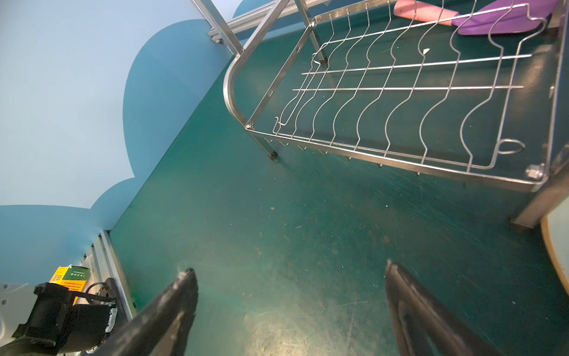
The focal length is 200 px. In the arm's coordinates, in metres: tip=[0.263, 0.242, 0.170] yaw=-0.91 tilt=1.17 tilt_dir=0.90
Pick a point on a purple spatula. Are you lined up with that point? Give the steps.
Purple spatula: at (514, 22)
Where the gripper would land, going straight down: (359, 301)
Error right in the picture ≈ 0.249 m
Error up in the picture ≈ 0.256 m
Picture right, in the arm's axes = (cos(yaw), sin(yaw)) = (cos(-0.91), sin(-0.91)) = (0.614, -0.790)
Picture up, in the arm's axes = (-sin(yaw), cos(yaw)) = (0.790, 0.614)
Move = error right × picture right + error up × picture up = 0.249 × (0.614, -0.790) + 0.256 × (0.790, 0.614) = (0.355, -0.040) m
New position = tip + move = (0.263, 0.242) + (0.355, -0.040) = (0.618, 0.202) m
Distance to move = √(0.355² + (-0.040)²) = 0.357 m
Lined up (within 0.02 m)? 0.357 ≥ 0.02, so no
